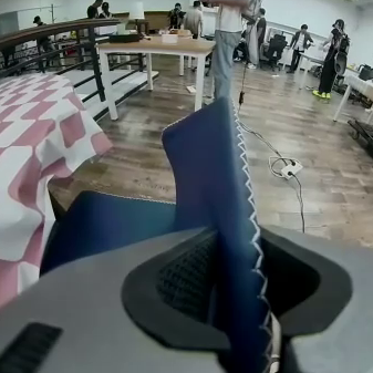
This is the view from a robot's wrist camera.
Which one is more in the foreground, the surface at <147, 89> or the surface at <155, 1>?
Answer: the surface at <147, 89>
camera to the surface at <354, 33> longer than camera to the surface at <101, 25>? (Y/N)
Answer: Y
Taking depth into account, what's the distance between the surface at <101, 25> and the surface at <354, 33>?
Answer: approx. 7.40m
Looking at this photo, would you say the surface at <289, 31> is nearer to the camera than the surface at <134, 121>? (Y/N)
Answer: N
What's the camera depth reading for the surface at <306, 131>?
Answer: approx. 1.55m
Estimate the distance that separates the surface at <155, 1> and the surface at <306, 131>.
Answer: approx. 5.79m
